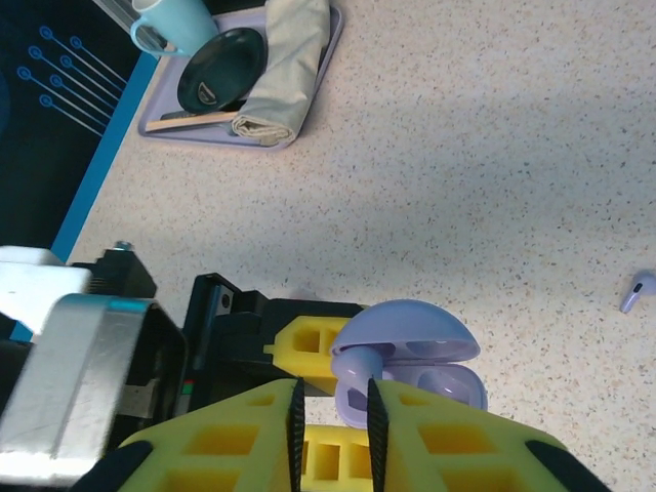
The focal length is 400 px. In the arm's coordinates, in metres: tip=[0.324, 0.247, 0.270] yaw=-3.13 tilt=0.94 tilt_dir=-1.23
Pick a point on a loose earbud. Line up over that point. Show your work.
Loose earbud: at (637, 290)
Spot straight below the gripper: (471, 414)
Error right in the picture ≈ 0.126 m
Error up in the picture ≈ 0.079 m
Picture right, in the arm's axes = (cos(yaw), sin(yaw)) = (cos(-3.13), sin(-3.13)) = (-1.000, -0.012)
Picture up, in the arm's axes = (-sin(yaw), cos(yaw)) = (0.012, -1.000)
Move = error right × picture right + error up × picture up = 0.126 × (-1.000, -0.012) + 0.079 × (0.012, -1.000) = (-0.125, -0.081) m
Target = tip + move = (0.324, 0.247) + (-0.125, -0.081) = (0.199, 0.166) m
Distance to move = √((-0.125)² + (-0.081)²) = 0.149 m
Lined up already (within 0.02 m)? 0.149 ≥ 0.02, so no
